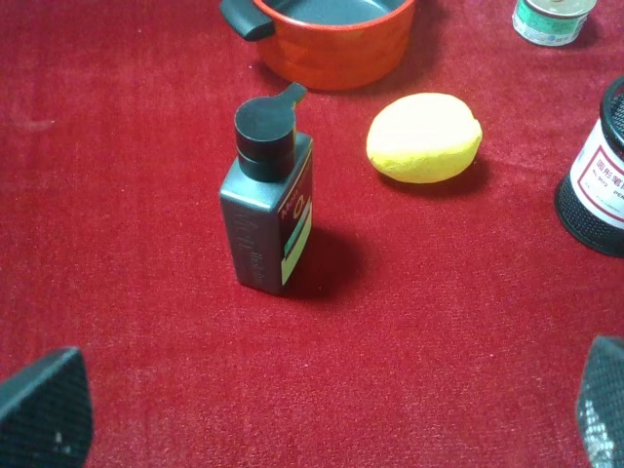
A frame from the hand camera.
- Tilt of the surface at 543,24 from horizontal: 89 degrees
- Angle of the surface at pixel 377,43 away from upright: 6 degrees
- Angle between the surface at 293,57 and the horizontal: 86 degrees
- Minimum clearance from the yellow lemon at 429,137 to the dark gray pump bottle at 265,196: 7 cm
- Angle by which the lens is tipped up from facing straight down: 33 degrees
